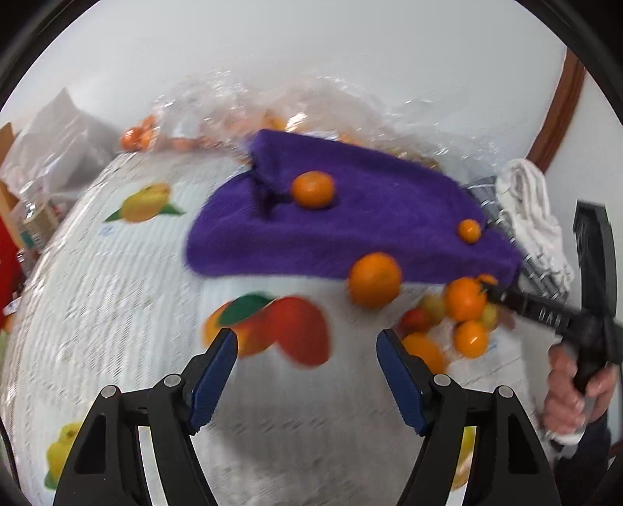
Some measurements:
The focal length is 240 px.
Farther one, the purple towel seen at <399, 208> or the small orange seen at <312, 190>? The purple towel is the farther one.
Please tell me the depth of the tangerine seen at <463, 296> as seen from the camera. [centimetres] 17.1 cm from the camera.
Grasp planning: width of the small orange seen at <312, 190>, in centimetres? Somewhere near 4.3 cm.
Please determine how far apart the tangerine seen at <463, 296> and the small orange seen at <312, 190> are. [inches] About 6.5 in apart.
